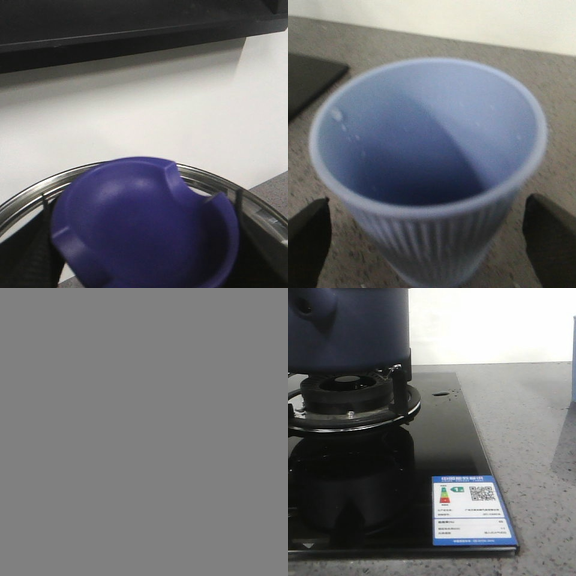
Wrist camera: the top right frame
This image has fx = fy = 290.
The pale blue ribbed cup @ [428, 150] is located 47 mm from the end effector's fingertips.
